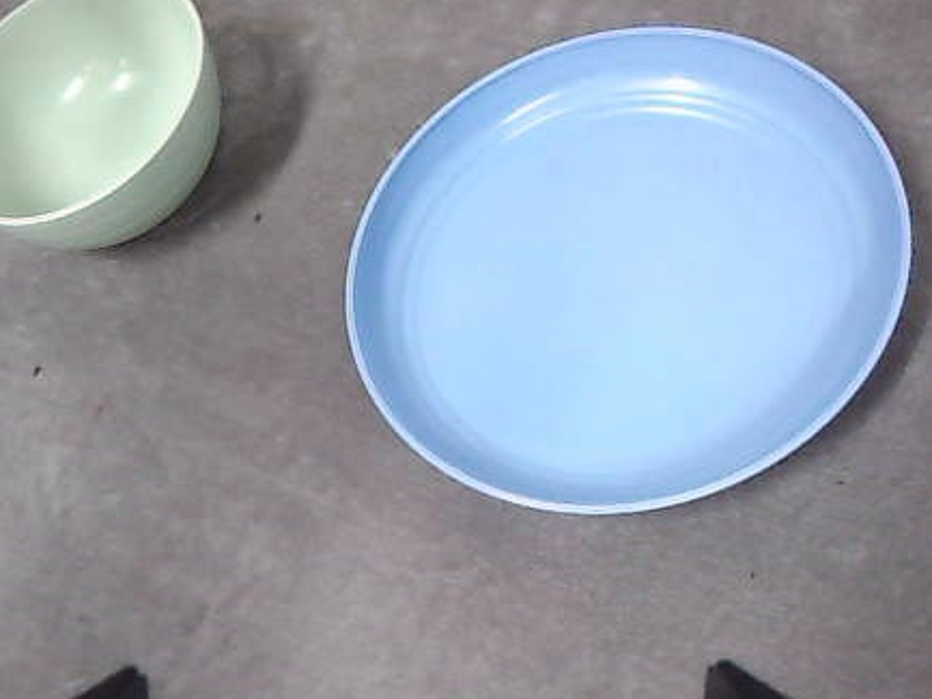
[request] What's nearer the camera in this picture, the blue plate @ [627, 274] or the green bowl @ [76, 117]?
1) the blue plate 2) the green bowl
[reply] 1
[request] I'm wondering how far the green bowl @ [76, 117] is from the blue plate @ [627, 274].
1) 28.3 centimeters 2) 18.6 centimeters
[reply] 1
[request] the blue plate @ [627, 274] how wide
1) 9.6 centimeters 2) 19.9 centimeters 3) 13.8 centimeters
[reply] 2
